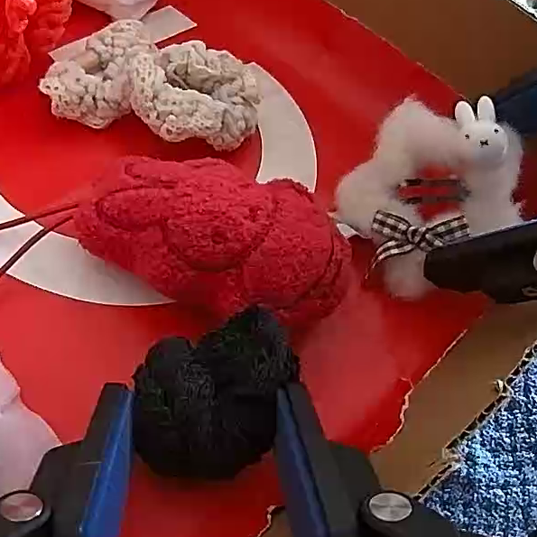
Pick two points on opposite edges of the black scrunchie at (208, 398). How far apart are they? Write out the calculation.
Actual size ≈ 2.9 cm
Edges: (195, 346), (240, 470)
Size in the image = √((240 − 195)² + (470 − 346)²) = 132 px
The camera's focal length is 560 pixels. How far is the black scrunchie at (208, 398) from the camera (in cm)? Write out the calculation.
Depth = focal length × actual size / size in the image = 560 × 2.9 / 132 = 12.3 cm
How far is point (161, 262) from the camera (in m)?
0.137
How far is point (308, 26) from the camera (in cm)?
21.7
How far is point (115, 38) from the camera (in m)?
0.194
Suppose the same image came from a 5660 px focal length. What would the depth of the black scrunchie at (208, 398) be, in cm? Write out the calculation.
Depth = focal length × actual size / size in the image = 5660 × 2.9 / 132 = 124.3 cm
